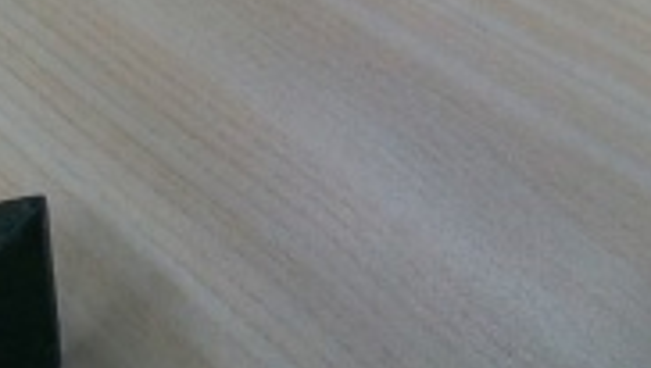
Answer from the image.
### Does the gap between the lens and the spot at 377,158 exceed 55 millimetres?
Yes

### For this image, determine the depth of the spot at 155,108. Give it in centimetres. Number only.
11.8

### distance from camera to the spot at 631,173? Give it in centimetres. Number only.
11.1

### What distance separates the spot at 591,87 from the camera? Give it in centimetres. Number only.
11.7

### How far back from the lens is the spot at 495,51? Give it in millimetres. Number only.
121

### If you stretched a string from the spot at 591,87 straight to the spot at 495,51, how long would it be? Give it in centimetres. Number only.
1.6

